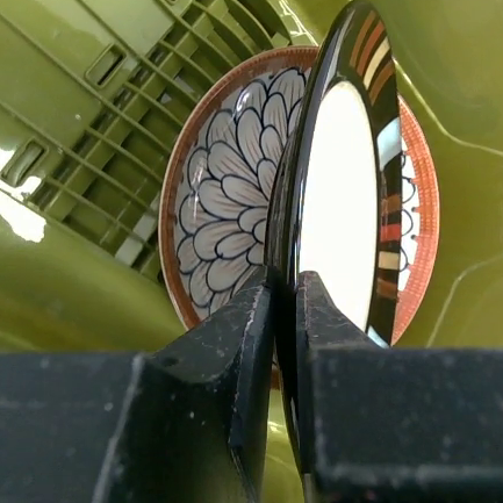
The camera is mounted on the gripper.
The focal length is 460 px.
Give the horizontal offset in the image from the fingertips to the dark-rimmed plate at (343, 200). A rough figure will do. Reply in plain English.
That's 0.02 m to the right.
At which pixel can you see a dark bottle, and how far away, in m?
The camera can't see the dark bottle from here.
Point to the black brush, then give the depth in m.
I can't spot any black brush.
